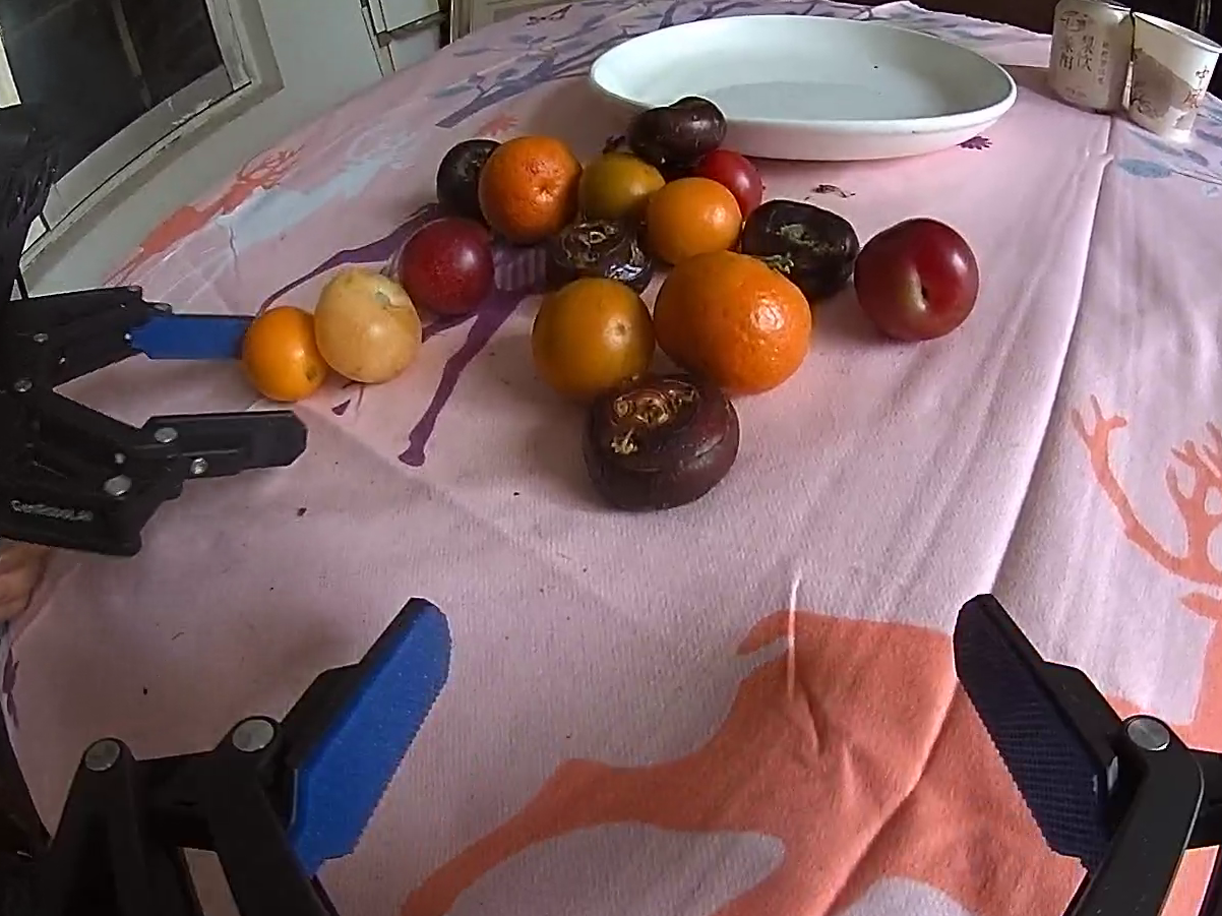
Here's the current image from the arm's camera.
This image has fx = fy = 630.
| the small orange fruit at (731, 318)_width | 4 cm |
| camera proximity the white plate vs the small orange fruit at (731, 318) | the small orange fruit |
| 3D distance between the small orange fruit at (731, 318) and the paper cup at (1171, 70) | 41 cm |
